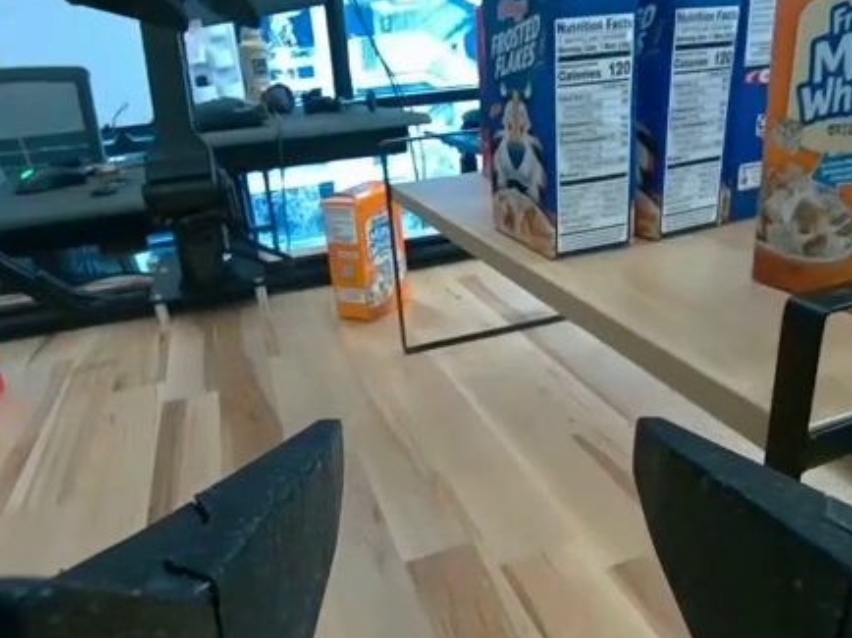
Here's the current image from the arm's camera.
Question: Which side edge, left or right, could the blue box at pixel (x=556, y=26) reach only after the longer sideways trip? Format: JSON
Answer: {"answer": "left"}

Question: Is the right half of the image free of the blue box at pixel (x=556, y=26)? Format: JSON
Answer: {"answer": "no"}

